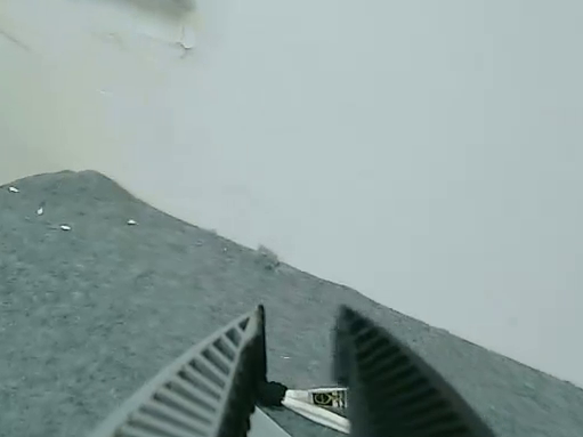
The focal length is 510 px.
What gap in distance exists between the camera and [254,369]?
11.9 centimetres

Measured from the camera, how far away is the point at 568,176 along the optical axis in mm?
491

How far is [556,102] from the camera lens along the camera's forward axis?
474 mm

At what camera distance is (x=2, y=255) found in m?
0.471

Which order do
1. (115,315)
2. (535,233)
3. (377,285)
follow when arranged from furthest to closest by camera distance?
(377,285)
(535,233)
(115,315)

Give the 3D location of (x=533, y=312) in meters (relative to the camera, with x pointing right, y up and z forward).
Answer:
(0.266, -0.103, 0.552)

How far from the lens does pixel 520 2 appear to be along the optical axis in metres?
0.464

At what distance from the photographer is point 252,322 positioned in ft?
0.411

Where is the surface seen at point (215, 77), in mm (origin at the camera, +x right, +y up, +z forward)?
(-89, 166, 620)

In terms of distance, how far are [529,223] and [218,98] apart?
0.379m

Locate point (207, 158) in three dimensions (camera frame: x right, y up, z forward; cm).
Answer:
(-10.6, 7.6, 66.1)

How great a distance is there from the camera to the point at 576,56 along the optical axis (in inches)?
17.94

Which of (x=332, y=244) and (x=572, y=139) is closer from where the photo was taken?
(x=572, y=139)

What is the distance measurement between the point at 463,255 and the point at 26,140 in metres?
0.621

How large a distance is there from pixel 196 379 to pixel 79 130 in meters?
0.684

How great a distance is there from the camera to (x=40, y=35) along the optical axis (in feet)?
2.248

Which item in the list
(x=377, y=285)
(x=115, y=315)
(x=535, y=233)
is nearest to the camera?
(x=115, y=315)

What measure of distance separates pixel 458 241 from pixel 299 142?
214 mm

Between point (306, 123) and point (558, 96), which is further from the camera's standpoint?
point (306, 123)

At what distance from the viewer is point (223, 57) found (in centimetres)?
60.7

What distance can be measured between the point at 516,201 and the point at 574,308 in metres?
0.134

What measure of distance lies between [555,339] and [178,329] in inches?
15.92

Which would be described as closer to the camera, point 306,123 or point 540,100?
point 540,100
